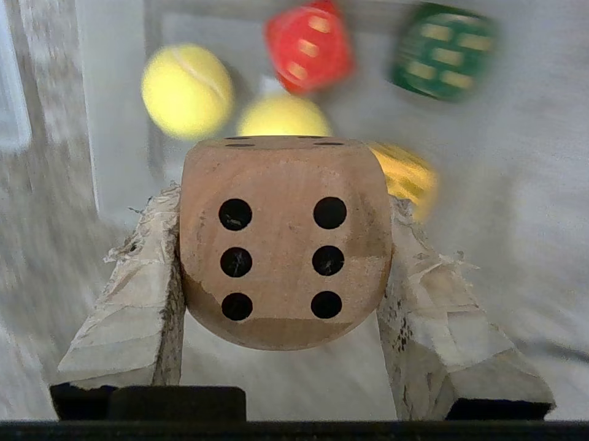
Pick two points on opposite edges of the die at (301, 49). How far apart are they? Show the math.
Actual size ≈ 5.2 cm
Edge pixels: (271, 60), (346, 34)
Size in the image = √((346 − 271)² + (60 − 34)²) = 79 px
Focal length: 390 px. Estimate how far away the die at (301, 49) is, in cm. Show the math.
Distance from the camera = focal length × actual size ÷ size in the image = 390 × 5.2 ÷ 79 = 25.7 cm
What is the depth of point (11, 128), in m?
0.40
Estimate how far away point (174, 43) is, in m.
0.33
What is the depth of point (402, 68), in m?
0.26
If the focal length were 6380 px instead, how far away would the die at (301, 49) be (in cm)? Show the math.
Distance from the camera = focal length × actual size ÷ size in the image = 6380 × 5.2 ÷ 79 = 419.9 cm
